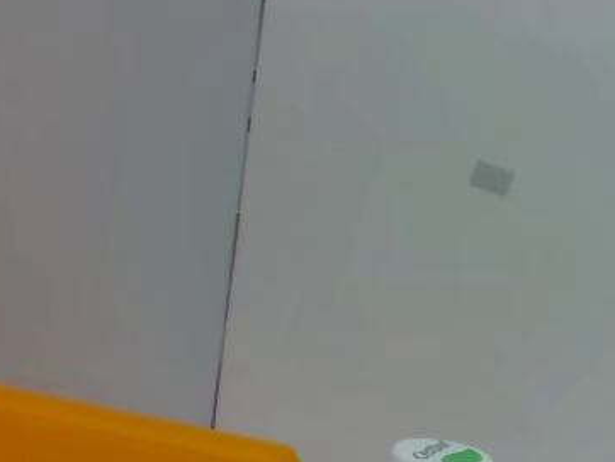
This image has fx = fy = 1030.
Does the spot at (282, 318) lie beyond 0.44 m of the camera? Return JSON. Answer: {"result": true}
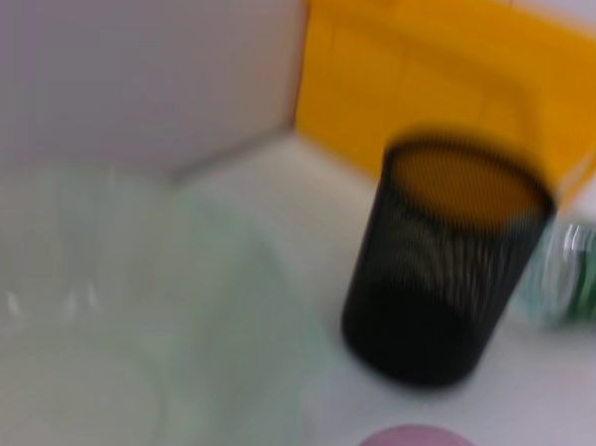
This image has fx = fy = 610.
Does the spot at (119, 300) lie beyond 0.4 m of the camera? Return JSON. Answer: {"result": false}
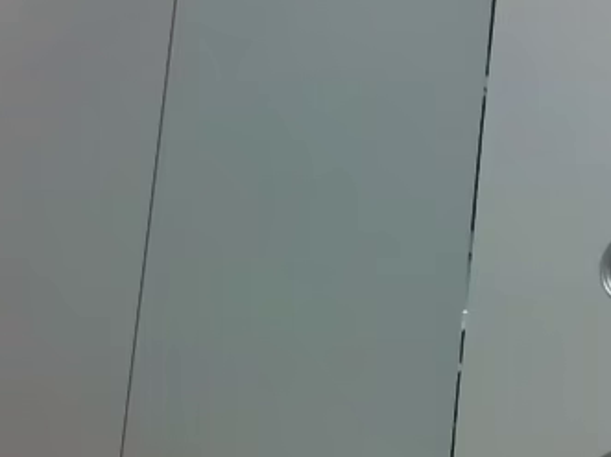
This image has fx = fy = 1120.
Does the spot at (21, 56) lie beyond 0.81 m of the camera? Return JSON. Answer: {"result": false}
